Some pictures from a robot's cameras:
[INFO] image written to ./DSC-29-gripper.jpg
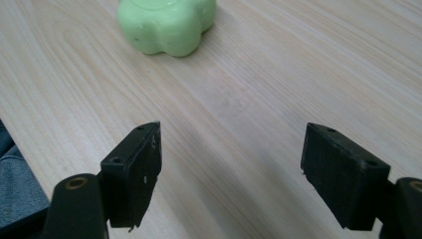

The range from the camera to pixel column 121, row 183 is 2.5 in.
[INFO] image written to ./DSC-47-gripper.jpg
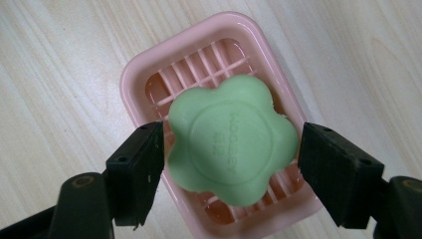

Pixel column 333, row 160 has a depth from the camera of 2.9 in.
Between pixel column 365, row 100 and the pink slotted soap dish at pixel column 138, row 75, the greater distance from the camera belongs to pixel column 365, row 100.
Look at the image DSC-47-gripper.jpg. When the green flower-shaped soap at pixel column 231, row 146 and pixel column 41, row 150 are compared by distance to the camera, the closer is the green flower-shaped soap at pixel column 231, row 146.
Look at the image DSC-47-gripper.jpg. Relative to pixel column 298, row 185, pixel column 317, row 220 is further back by 0.8 in.
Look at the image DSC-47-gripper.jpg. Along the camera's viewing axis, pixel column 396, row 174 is 5.8 in out.
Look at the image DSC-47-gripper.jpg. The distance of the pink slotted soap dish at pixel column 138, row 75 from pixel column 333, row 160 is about 4.0 in.
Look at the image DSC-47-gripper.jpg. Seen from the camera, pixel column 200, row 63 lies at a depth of 5.1 in.
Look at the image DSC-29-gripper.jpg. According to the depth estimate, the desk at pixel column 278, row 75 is 5.7 in from the camera.
